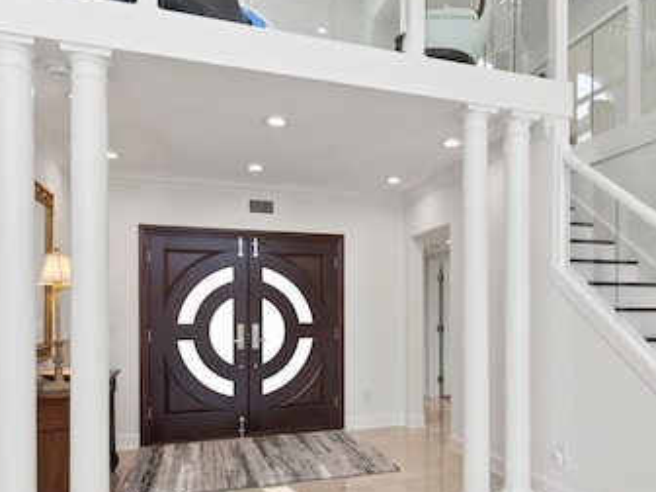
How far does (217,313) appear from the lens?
5.92 metres

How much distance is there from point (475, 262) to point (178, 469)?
10.1 feet

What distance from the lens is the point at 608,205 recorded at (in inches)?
167

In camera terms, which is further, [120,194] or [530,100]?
[120,194]

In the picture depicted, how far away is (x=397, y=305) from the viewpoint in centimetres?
642

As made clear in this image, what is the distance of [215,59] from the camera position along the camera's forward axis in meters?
3.21

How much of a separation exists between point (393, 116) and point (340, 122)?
0.39 metres

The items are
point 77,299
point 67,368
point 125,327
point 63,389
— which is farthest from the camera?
point 125,327

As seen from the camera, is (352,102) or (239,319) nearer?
(352,102)

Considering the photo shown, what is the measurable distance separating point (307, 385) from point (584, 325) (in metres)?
3.44

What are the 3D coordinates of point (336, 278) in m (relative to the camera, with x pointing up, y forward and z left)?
(-0.39, 6.31, -0.13)

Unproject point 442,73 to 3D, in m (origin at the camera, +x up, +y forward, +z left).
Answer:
(1.08, 3.60, -0.74)

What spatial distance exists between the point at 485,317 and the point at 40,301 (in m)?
3.48

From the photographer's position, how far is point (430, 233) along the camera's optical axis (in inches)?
237

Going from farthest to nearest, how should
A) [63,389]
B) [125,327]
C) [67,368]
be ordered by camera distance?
[125,327]
[67,368]
[63,389]

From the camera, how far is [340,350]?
6201 mm

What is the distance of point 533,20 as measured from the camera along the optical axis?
4.72 m

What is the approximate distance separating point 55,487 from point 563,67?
4361 mm

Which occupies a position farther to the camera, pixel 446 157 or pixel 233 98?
pixel 446 157

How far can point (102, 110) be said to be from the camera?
10.2ft

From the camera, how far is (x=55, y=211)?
5234mm

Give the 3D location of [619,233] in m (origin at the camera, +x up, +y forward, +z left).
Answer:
(0.10, 4.23, -2.35)

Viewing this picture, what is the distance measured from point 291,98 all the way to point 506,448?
2732 mm
